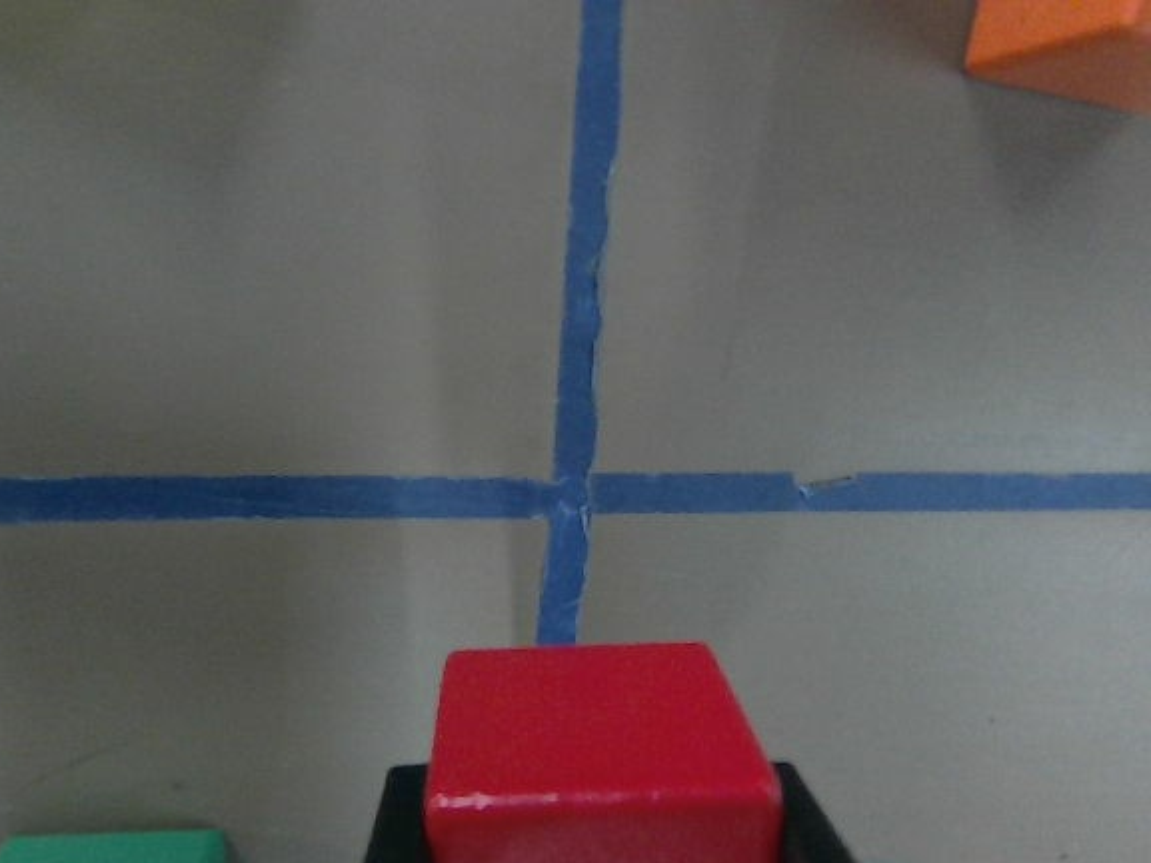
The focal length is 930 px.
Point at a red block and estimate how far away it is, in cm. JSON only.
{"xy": [606, 808], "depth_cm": 12.7}
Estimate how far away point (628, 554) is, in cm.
22.0
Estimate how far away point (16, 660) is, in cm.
20.5
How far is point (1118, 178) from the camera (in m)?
0.22
